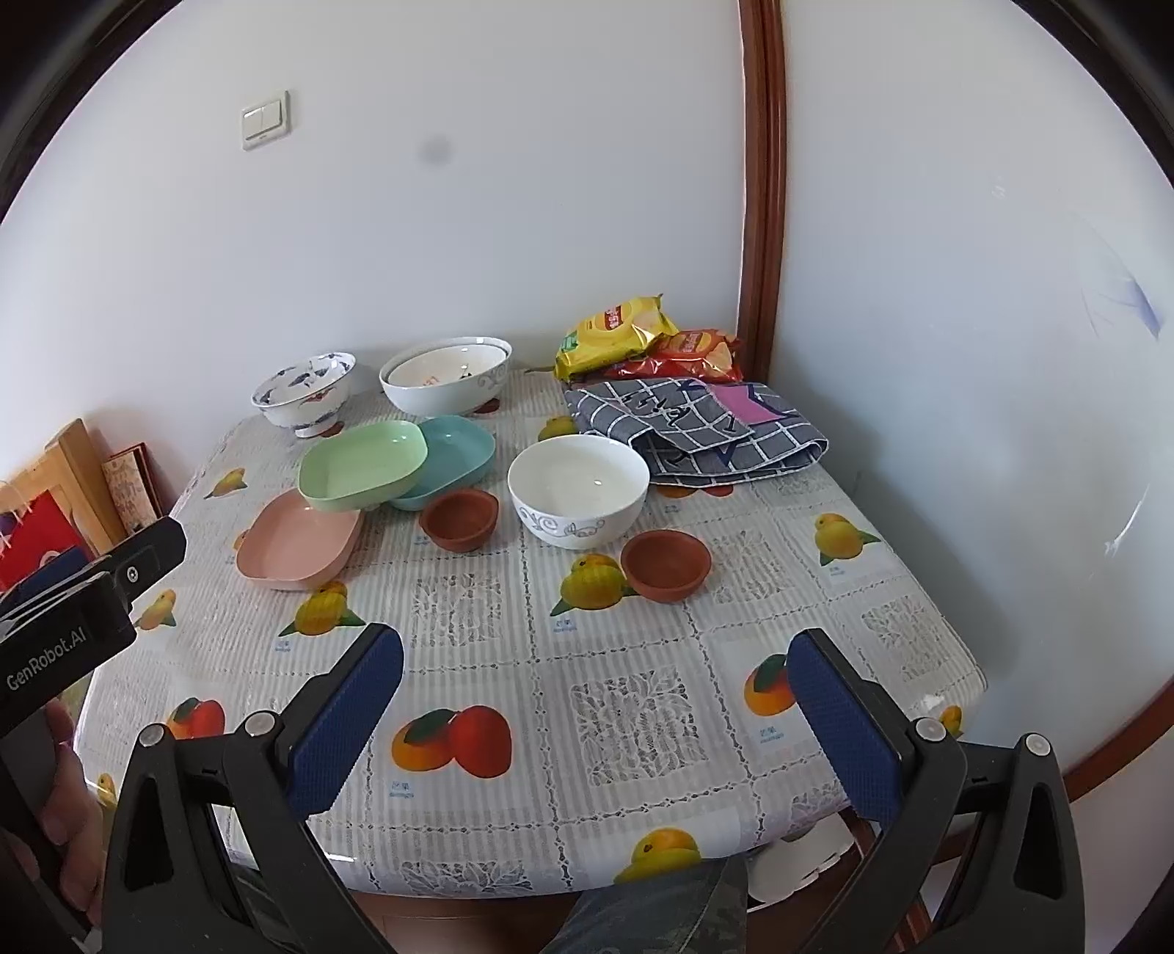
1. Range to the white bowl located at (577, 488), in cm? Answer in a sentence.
From the lens, the white bowl located at (577, 488) is about 43.4 cm away.
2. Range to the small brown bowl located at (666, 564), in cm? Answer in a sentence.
From the lens, the small brown bowl located at (666, 564) is about 36.9 cm away.
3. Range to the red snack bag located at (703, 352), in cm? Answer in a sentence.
From the lens, the red snack bag located at (703, 352) is about 60.2 cm away.
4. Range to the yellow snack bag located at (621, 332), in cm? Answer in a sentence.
From the lens, the yellow snack bag located at (621, 332) is about 60.3 cm away.
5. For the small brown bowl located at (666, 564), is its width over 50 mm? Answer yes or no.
yes
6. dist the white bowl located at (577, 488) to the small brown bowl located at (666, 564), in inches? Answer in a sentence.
The straight-line distance between the white bowl located at (577, 488) and the small brown bowl located at (666, 564) is 4.7 in.
